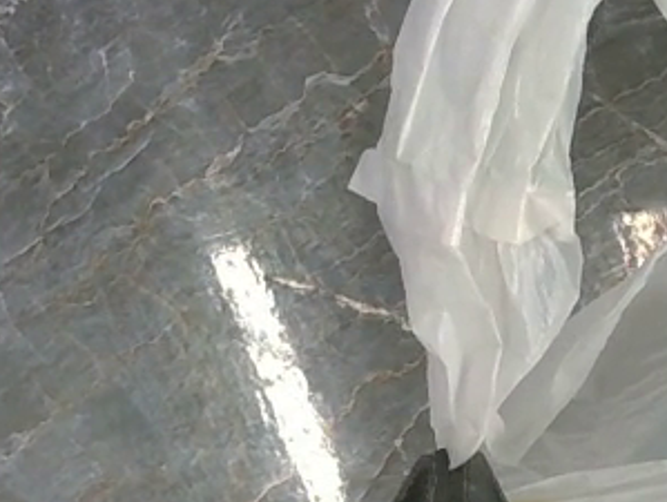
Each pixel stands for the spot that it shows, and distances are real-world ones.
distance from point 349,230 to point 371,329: 1 inch
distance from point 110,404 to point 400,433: 3 inches
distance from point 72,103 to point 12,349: 3 inches
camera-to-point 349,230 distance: 10 inches
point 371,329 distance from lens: 10 inches
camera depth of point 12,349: 10 inches
